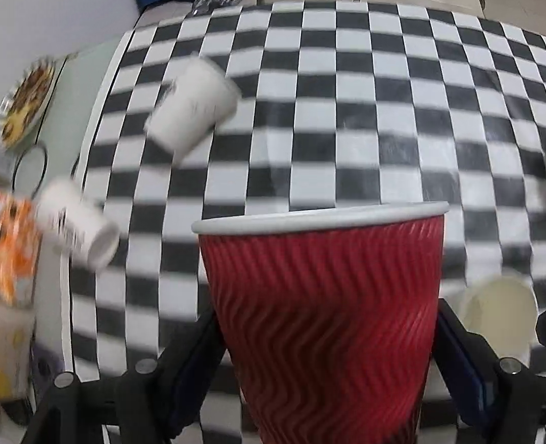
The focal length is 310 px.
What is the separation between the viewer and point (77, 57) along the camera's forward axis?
0.463 m

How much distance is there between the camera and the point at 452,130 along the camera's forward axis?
1.067 ft

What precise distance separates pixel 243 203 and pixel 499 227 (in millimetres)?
297

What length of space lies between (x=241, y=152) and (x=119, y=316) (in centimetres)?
24.8

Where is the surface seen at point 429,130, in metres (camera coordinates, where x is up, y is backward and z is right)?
(0.111, -0.330, 0.184)

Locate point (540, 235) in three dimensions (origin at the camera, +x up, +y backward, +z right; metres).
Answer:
(-0.018, -0.279, 0.323)

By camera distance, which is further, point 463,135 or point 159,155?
point 159,155

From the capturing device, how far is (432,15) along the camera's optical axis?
0.366 m

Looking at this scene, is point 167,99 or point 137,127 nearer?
point 167,99

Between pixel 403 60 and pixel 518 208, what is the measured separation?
247 mm

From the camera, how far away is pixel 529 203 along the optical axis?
29.0 centimetres

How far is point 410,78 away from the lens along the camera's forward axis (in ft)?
1.139

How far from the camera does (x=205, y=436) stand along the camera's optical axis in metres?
0.295

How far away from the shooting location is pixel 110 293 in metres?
0.349

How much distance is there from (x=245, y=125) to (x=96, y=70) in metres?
0.329

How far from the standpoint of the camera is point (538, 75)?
1.050ft

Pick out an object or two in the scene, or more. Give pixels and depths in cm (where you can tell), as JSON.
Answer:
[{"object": "checkered table", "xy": [376, 74], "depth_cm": 35.5}, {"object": "red ribbed paper cup", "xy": [325, 340]}, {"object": "white cup", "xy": [192, 106], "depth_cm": 34.4}]
